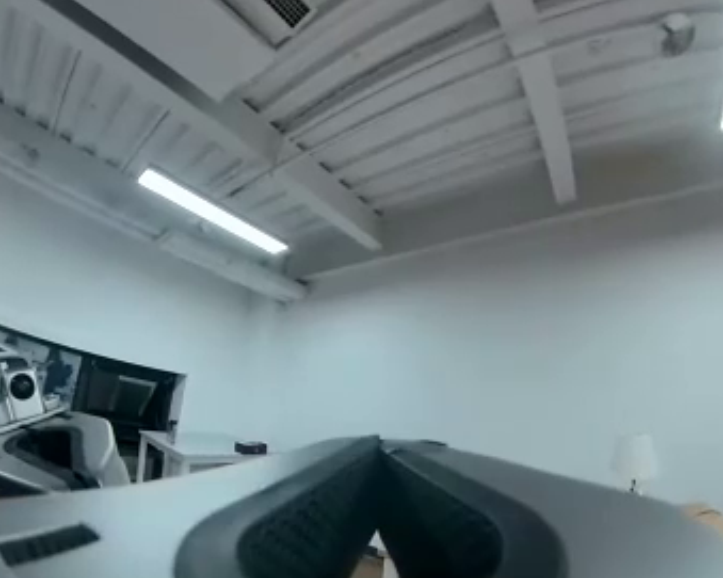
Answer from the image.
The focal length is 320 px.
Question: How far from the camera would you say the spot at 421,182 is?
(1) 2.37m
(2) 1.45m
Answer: (1)

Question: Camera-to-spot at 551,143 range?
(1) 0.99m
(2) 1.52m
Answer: (2)

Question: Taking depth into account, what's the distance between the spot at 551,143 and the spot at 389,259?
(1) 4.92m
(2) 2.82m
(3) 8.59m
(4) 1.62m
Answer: (4)

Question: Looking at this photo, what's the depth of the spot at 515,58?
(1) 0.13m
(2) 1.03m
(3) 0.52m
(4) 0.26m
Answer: (2)

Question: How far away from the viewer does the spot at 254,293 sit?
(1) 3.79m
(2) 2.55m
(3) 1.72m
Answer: (1)

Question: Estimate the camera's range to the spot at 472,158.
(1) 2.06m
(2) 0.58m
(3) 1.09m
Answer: (1)

